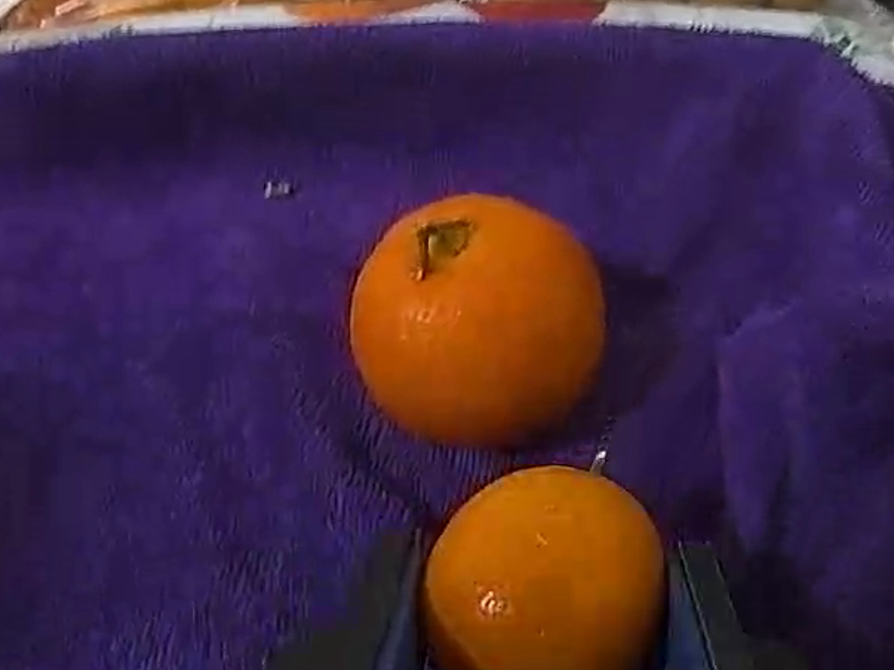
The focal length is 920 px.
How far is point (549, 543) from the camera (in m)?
0.105
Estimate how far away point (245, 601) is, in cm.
13.4
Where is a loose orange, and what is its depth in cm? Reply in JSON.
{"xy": [478, 317], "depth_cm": 13.4}
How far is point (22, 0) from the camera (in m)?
0.239
